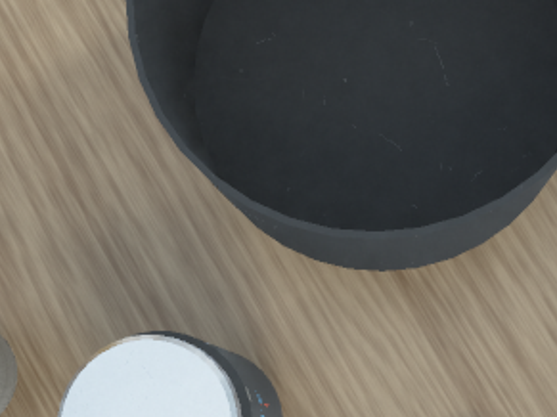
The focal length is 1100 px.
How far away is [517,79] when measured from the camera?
542mm

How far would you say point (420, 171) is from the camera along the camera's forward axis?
21.21 inches

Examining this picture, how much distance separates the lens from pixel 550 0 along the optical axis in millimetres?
547

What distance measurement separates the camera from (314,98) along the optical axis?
0.552 m

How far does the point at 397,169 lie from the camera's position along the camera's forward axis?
54.0 cm

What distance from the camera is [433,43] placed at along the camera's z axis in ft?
1.805
